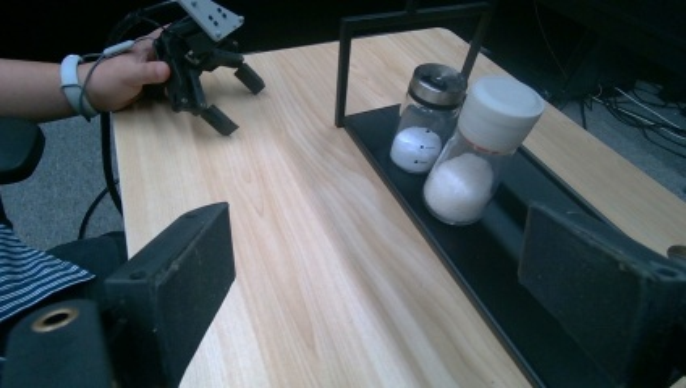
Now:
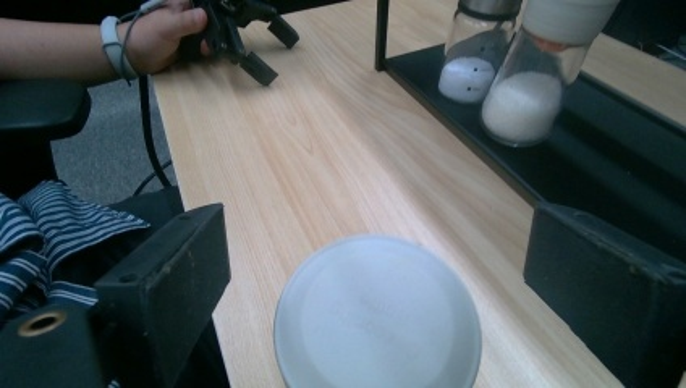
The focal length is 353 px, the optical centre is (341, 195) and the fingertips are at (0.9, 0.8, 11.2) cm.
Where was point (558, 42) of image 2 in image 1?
[486, 149]
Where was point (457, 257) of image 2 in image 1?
[383, 337]
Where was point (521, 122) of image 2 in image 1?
[455, 206]
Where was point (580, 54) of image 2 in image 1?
[505, 157]
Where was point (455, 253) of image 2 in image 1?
[382, 332]
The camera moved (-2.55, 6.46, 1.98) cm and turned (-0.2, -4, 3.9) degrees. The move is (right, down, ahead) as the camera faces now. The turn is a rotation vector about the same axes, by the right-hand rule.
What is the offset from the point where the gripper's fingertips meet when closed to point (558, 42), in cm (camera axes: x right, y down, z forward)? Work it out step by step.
In image 1: (486, 149)
Lens distortion: small
Corrected for the turn = (486, 149) rotated by (0.2, 4, -3.9) degrees = (512, 135)
Parallax in y = 135 - 42 = 93 px
Pixels from centre = 135 - 195 = -60 px
Depth = (focal length * move down - pixels from centre * move ahead) / parallax = (353 * 6.46 - (-60) * 1.98) / 93 = (2280.38 - (-118.8)) / 93 = 2399.18 / 93 = 25.8 cm
Right of the camera: about 16.1 cm
Down from the camera: about -11.3 cm
Offset = (right, down, depth) - fingertips = (16.1, -11.3, 25.8) - (0.9, 0.8, 11.2) = (15.2, -12.1, 14.6) cm
Between the fingers? no
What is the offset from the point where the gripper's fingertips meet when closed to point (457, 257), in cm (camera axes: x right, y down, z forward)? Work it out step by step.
In image 1: (383, 337)
Lens distortion: small
Corrected for the turn = (383, 337) rotated by (0.2, 4, -3.9) degrees = (418, 333)
Parallax in y = 333 - 257 = 76 px
Pixels from centre = 333 - 195 = 138 px
Depth = (focal length * move down - pixels from centre * move ahead) / parallax = (353 * 6.46 - 138 * 1.98) / 76 = (2280.38 - 273.24) / 76 = 2007.14 / 76 = 26.4 cm
Right of the camera = (x - centre x) * depth / focal length = (457 - 341) * 26.4 / 353 = 8.7 cm
Down from the camera = (y - centre y) * depth / focal length = (257 - 195) * 26.4 / 353 = 4.6 cm
Offset = (right, down, depth) - fingertips = (8.7, 4.6, 26.4) - (0.9, 0.8, 11.2) = (7.8, 3.8, 15.2) cm
Between the fingers? no
